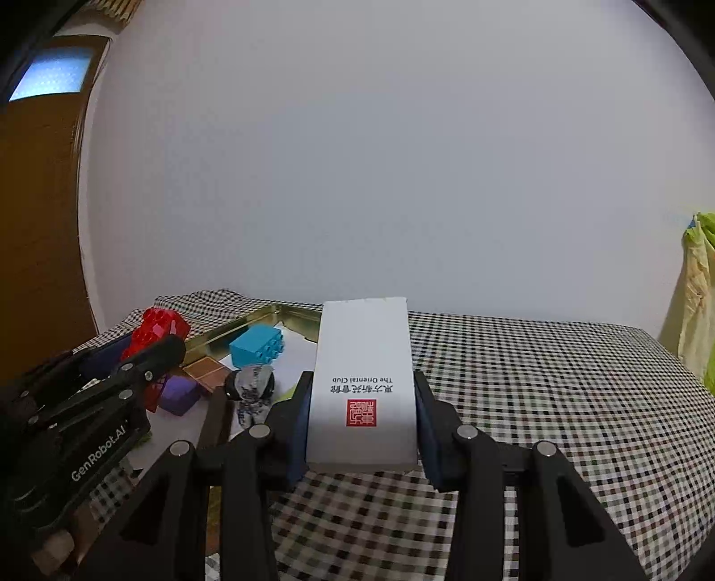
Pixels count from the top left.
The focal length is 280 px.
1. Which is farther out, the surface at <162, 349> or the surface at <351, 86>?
the surface at <351, 86>
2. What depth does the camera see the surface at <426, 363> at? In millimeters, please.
about 304 mm
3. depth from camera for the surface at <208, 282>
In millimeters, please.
about 514 mm
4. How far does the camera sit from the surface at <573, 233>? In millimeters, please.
about 375 mm
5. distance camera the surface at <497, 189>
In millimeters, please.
about 377 mm
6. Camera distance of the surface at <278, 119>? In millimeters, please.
about 376 mm
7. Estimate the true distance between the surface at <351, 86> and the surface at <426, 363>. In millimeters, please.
about 427 mm
